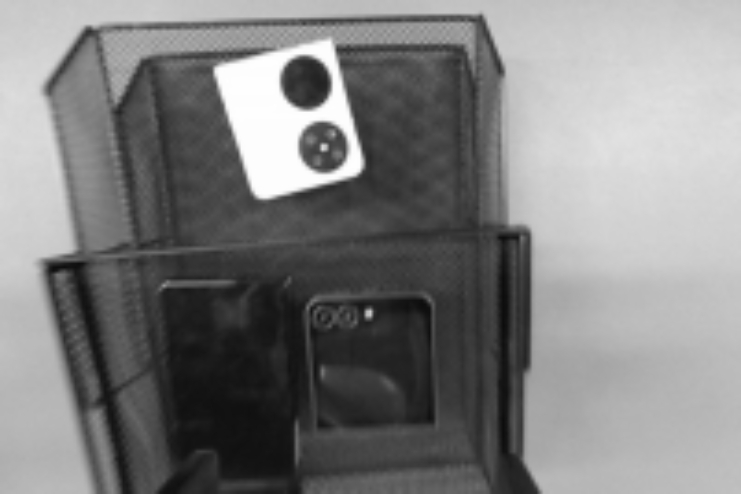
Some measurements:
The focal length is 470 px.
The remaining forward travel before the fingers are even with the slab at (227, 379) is 4 in.
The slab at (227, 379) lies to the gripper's left.
